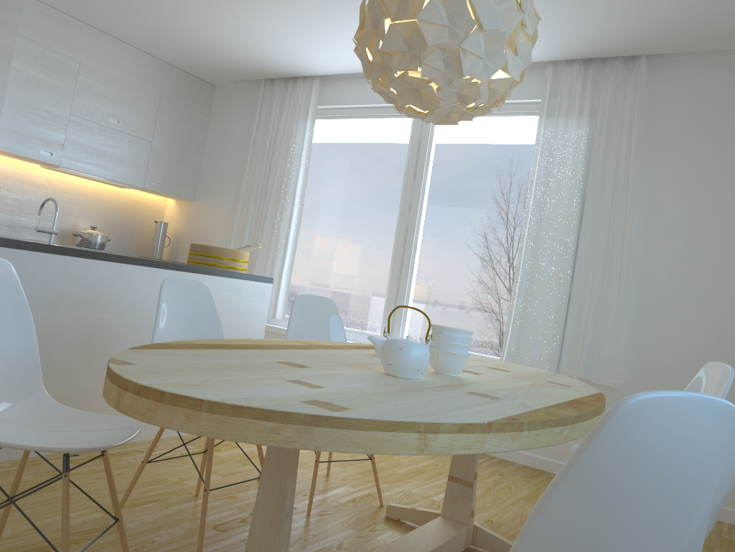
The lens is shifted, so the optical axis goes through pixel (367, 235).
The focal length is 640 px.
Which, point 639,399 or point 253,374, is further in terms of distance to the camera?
point 253,374

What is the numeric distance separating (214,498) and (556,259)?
2548mm

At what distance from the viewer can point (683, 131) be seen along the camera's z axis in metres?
3.94

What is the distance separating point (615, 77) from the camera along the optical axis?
13.6ft

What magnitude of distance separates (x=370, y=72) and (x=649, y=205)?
2.47 metres

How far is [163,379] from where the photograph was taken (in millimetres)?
1288

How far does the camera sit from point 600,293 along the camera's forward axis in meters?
3.97

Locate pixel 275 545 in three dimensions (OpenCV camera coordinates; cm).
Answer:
(-22, 75, 154)

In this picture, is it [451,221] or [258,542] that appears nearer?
[258,542]

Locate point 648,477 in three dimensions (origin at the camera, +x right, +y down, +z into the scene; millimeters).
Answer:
(357, 307, 807)

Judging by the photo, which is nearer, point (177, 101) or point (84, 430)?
point (84, 430)

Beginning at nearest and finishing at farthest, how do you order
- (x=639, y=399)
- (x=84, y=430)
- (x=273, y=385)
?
(x=639, y=399) → (x=273, y=385) → (x=84, y=430)

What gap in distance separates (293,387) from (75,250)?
1941 millimetres

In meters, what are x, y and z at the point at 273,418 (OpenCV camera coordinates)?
(-0.17, 0.33, 1.16)

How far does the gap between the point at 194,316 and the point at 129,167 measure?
3271 millimetres

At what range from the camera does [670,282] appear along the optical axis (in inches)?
152

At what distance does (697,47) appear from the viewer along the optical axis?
3.82 metres

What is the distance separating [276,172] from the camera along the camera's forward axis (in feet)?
18.1

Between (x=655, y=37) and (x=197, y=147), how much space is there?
161 inches

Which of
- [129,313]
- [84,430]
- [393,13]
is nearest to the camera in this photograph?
[84,430]

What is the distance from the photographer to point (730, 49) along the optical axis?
3.78m

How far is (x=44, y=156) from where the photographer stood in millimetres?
4837

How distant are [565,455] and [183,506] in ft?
8.17
